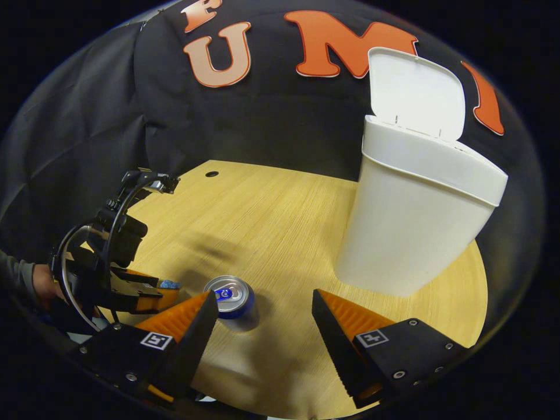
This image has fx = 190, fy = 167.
What's the camera depth reading for the point at (x=179, y=139)? (Unit: cm) Return JSON.

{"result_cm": 63.5}

What's the camera depth reading for the point at (x=207, y=330)? (Unit: cm) Return JSON.

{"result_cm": 9.7}

What's the camera depth reading for the point at (x=244, y=163)? (Unit: cm) Return JSON.

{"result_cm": 72.1}

